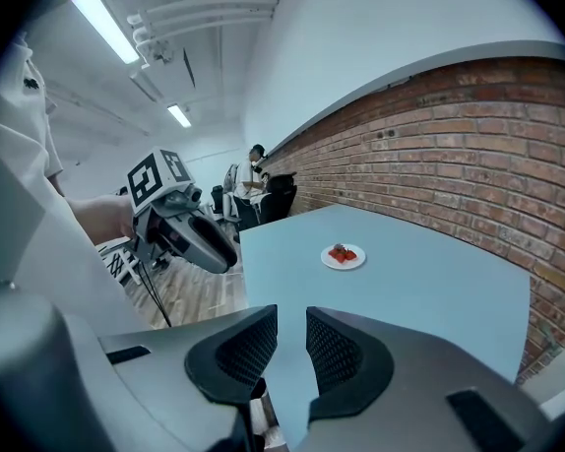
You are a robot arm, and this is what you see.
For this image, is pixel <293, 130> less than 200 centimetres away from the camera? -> yes
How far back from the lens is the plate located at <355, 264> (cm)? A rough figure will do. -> Roughly 41 centimetres.
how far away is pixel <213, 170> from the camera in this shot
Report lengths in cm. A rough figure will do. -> Maybe 416 centimetres.
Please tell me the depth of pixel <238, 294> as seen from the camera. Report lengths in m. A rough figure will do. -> 1.43 metres.
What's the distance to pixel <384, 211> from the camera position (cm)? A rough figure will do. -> Depth: 73 centimetres.
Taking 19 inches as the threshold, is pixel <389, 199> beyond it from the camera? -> yes
